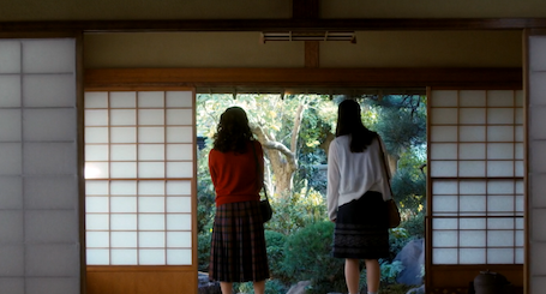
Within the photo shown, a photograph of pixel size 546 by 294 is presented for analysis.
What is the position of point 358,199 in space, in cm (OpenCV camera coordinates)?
(61, 38, 417)

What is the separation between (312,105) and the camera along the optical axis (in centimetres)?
836

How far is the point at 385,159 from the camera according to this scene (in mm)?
4203

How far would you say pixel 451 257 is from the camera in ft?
15.3

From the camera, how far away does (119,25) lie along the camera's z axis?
299 centimetres

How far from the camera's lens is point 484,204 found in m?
4.71

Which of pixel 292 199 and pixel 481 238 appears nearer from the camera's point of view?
pixel 481 238

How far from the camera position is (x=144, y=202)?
15.9 feet

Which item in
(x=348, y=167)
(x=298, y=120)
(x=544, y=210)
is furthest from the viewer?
(x=298, y=120)

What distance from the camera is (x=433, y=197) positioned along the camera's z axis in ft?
15.4

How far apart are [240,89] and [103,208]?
1.49 metres

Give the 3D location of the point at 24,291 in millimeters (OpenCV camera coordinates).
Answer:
(-1281, 746, 3088)

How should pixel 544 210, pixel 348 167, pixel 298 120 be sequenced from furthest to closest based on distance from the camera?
pixel 298 120
pixel 348 167
pixel 544 210

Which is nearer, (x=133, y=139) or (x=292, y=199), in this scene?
(x=133, y=139)

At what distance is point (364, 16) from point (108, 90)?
102 inches

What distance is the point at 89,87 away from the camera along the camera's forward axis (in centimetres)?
481

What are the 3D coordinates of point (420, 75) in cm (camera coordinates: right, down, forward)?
(118, -57, 462)

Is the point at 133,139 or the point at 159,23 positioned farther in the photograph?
the point at 133,139

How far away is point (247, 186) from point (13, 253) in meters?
1.69

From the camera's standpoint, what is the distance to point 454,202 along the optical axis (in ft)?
15.4

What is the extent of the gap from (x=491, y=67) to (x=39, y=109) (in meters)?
3.35

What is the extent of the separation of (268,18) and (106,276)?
278 centimetres

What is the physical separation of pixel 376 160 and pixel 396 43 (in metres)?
1.11
